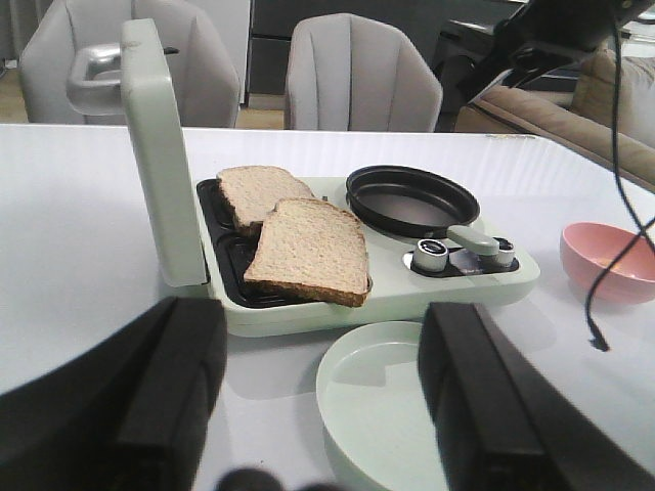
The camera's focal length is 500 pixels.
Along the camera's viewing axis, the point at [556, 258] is 69 centimetres out.
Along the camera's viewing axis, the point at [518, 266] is 53 centimetres out.
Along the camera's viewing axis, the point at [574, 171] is 101 centimetres out.
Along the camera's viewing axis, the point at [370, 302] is 45 centimetres out.
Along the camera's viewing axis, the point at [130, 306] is 48 centimetres out.
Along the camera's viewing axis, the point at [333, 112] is 146 centimetres out.
